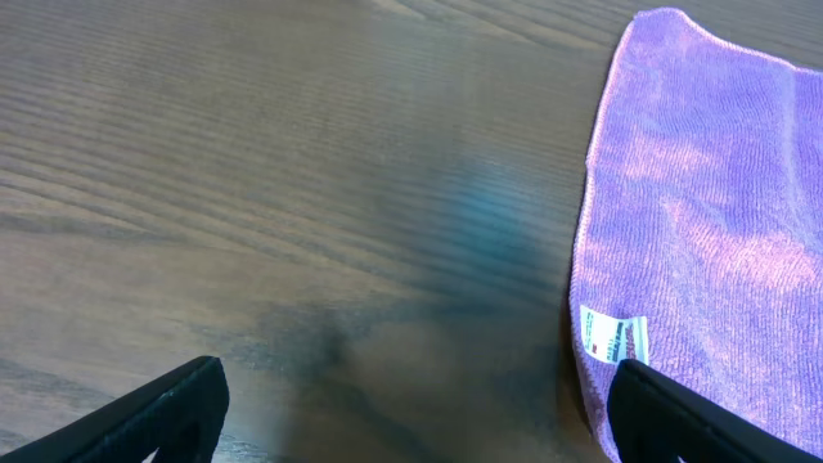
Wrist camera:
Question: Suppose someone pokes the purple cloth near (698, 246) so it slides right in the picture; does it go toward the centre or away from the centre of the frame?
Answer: away from the centre

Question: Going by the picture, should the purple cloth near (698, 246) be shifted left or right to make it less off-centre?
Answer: left

